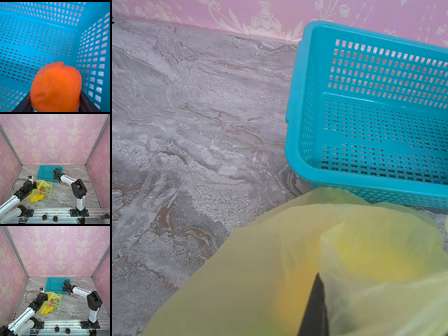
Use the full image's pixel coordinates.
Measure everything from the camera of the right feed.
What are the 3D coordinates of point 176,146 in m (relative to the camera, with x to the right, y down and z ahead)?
(-0.137, -0.029, 0.336)

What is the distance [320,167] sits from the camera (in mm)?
313

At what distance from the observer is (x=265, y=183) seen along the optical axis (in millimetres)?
306

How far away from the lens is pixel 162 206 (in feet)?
0.967

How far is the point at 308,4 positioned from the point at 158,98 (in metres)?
0.326

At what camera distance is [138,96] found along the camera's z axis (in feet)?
1.251

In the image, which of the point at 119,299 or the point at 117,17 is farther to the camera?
the point at 117,17

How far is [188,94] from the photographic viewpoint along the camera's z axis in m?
0.385

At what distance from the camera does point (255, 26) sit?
487 millimetres

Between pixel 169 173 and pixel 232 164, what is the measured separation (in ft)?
0.248

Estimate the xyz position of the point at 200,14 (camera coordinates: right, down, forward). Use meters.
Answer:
(-0.159, -0.301, 0.485)

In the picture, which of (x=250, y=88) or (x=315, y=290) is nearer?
(x=315, y=290)

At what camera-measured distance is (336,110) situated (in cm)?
36.9

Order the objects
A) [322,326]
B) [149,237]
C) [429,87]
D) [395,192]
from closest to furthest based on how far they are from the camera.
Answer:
1. [322,326]
2. [395,192]
3. [149,237]
4. [429,87]

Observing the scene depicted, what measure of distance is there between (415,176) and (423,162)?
0.034 m

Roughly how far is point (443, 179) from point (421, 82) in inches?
6.56

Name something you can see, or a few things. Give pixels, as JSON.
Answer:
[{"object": "plastic bag", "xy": [389, 270]}]

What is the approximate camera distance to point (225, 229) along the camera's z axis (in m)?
0.278
